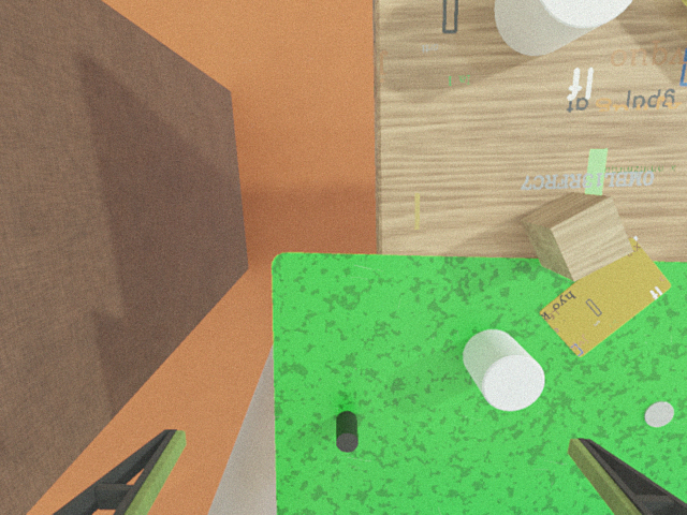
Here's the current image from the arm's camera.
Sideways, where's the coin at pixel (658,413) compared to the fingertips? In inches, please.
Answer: right: 9.9 inches
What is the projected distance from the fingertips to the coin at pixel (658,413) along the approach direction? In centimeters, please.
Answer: ~18.3 centimeters
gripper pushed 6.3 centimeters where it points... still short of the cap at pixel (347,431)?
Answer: yes
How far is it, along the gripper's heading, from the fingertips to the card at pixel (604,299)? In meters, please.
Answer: ~0.185 meters
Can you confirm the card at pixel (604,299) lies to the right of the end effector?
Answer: yes
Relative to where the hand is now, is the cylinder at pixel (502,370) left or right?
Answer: right
